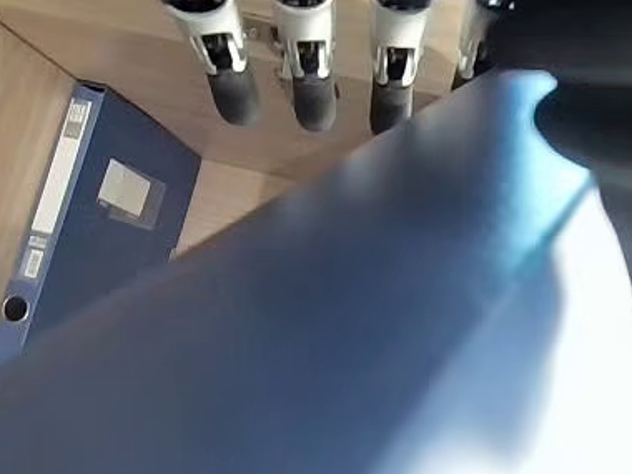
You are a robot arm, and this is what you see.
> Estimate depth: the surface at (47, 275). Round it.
The distance from the camera to the surface at (47, 275) comes out to 39 cm.
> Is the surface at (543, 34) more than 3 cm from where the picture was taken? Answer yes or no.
yes
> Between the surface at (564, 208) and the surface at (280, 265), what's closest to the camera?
Of the surface at (280, 265) and the surface at (564, 208), the one nearer the lens is the surface at (280, 265).
